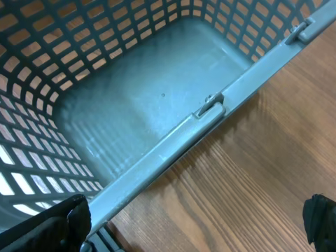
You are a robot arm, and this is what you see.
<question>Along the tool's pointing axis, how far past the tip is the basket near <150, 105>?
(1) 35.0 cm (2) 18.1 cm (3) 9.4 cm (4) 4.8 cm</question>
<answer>(1)</answer>
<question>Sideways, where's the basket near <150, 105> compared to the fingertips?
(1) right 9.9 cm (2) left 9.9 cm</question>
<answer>(2)</answer>
